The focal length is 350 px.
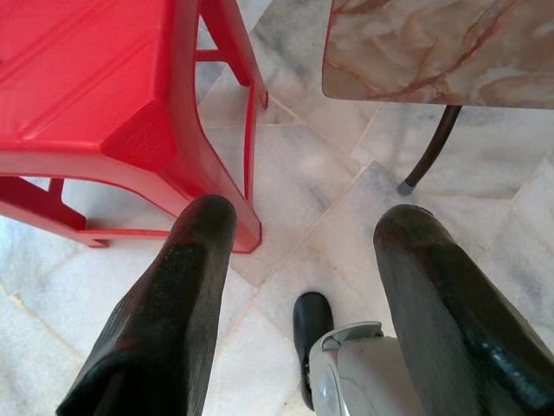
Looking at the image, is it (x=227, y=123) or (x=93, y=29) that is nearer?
(x=93, y=29)

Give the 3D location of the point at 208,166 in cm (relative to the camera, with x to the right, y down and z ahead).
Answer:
(-6.9, -4.1, 34.2)

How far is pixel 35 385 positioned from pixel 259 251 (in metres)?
0.476

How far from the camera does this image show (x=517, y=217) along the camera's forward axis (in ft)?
2.181

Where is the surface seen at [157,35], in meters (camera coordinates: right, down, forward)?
(-0.088, -0.125, 0.249)

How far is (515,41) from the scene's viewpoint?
1.104 ft

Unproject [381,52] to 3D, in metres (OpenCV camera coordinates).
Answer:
(0.109, -0.165, 0.365)

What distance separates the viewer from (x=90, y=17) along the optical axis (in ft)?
0.823

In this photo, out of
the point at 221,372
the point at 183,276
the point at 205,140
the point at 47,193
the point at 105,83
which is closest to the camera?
the point at 183,276

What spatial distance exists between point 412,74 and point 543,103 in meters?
0.191

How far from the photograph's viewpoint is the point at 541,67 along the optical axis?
371mm

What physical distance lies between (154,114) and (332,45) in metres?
0.212

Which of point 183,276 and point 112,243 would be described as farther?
point 112,243

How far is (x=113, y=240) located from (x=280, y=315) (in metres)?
0.355

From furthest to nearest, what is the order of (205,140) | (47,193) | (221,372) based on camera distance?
(221,372)
(47,193)
(205,140)

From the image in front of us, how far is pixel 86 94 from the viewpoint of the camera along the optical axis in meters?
0.238

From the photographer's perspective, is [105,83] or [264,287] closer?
[105,83]

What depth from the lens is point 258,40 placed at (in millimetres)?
749

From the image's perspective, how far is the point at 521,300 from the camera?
25.19 inches

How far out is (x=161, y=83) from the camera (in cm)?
24.5

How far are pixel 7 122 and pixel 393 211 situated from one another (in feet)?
0.873

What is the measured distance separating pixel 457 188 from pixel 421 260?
0.684 metres

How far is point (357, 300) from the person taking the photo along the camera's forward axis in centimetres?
64.1
